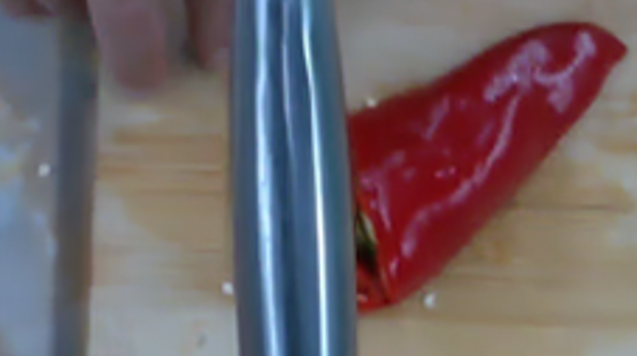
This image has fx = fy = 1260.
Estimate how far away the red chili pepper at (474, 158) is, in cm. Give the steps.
Physical span ≈ 4.9 cm
Endpoints: (408, 92), (513, 197)
Span in the image = √((513 − 408)² + (197 − 92)²) = 148 px
Depth = focal length × physical span ÷ span in the image = 1260 × 4.9 ÷ 148 = 41.7 cm
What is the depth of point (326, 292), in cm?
15.5
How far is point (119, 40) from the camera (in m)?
0.387
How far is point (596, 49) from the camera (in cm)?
41.9
